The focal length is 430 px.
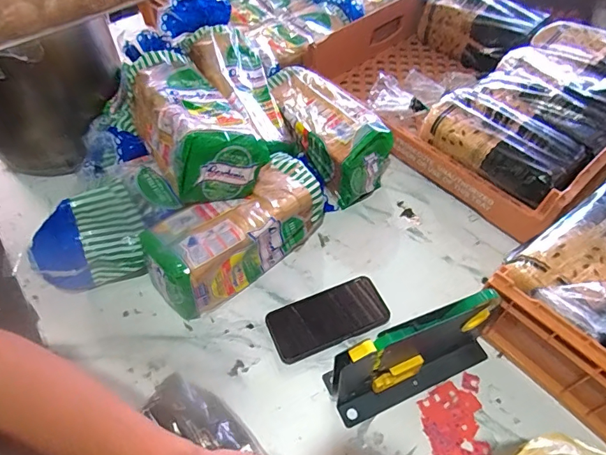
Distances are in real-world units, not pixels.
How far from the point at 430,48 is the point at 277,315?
75.6 cm

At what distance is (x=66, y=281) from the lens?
0.63 meters

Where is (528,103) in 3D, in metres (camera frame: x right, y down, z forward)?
(0.386, -0.212, 0.746)

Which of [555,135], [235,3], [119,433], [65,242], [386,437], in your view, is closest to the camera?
[119,433]

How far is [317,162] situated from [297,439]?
0.42 meters

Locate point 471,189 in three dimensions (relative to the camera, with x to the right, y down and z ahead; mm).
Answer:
(282, -63, 727)

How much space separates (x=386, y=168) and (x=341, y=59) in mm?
289

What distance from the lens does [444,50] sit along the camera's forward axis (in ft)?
3.31

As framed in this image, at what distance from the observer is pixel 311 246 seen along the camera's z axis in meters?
0.71

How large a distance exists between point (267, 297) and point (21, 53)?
475 millimetres

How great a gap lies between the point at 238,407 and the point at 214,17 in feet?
2.19

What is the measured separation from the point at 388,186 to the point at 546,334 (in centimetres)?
37.1

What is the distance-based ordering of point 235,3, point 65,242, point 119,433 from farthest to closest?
point 235,3, point 65,242, point 119,433

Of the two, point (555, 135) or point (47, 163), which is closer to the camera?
point (555, 135)

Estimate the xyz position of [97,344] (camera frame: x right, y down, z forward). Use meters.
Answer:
(-0.293, 0.166, 0.616)

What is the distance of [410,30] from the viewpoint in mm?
1035

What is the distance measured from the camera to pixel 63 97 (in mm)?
702

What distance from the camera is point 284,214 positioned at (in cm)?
62.6

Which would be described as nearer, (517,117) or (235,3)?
(517,117)

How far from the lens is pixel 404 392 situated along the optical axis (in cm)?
56.3

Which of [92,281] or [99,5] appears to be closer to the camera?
[99,5]

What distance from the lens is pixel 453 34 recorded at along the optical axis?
98.9 cm

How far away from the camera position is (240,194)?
0.66 metres
